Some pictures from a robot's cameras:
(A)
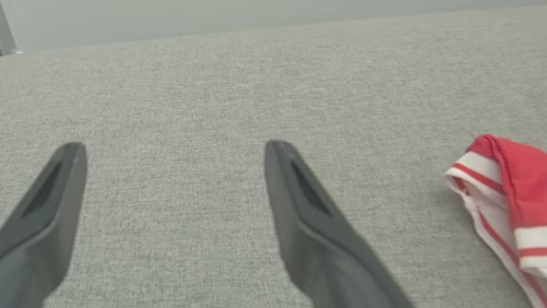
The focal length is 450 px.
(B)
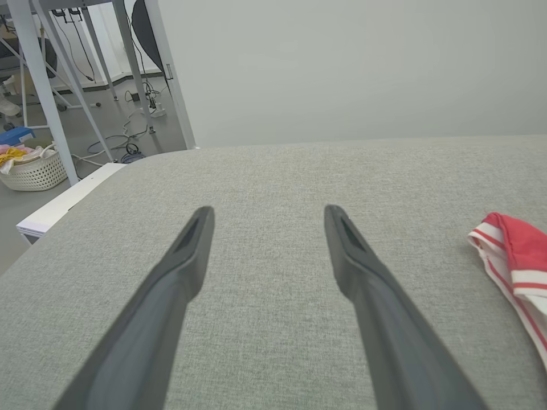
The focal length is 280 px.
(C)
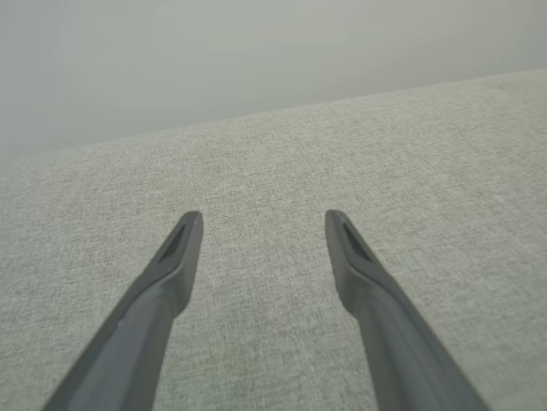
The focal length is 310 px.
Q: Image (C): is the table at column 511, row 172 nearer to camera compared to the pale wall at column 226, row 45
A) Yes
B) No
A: A
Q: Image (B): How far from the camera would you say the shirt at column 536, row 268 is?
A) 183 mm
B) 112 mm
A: A
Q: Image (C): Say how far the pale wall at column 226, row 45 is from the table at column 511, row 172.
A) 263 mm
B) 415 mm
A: B
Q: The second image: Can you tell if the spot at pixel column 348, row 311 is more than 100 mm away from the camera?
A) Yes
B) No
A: A
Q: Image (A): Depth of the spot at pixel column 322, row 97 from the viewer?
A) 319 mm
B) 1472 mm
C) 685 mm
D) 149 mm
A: A
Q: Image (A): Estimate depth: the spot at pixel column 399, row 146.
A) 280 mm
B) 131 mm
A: A
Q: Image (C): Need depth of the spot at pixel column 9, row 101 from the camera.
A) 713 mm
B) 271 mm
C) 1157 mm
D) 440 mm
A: D
